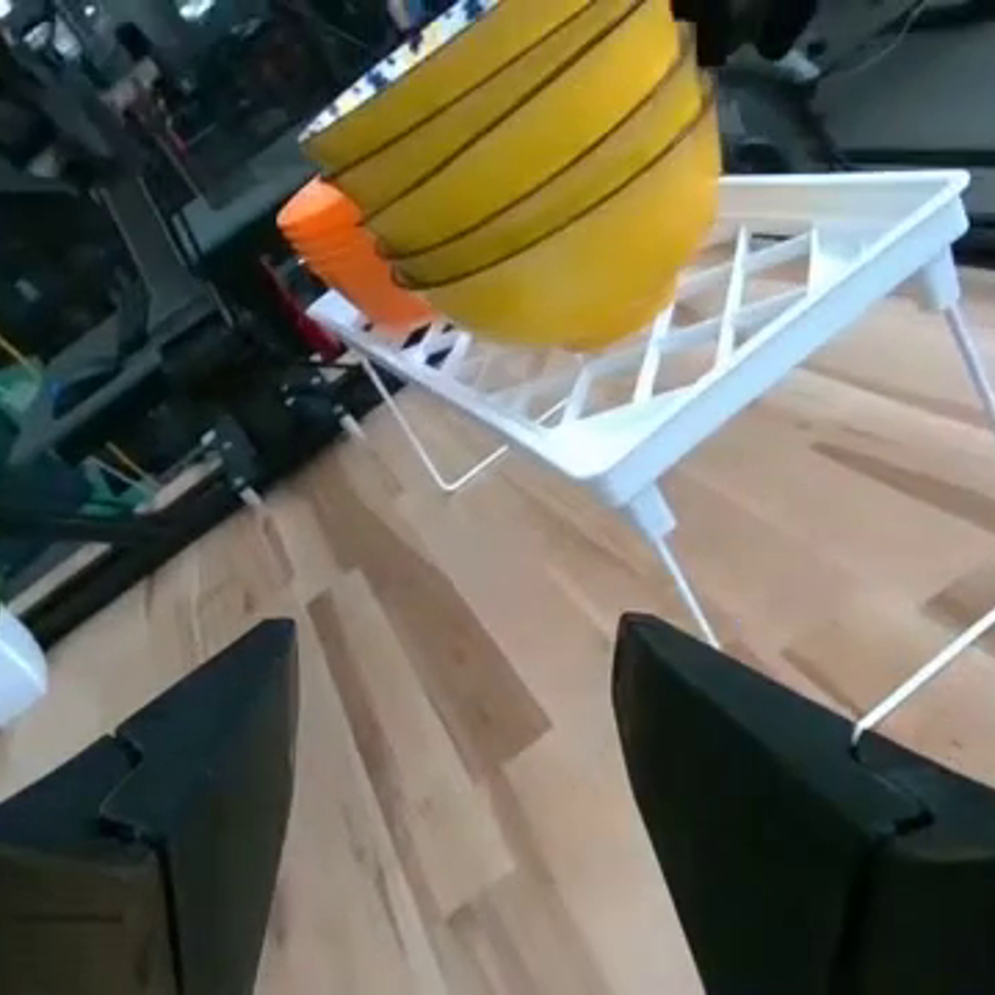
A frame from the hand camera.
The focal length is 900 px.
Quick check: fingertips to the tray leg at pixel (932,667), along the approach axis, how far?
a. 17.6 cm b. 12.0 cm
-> a
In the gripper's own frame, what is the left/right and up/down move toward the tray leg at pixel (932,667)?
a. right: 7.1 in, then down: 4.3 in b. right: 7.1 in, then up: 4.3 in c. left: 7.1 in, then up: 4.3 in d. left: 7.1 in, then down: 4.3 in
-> a
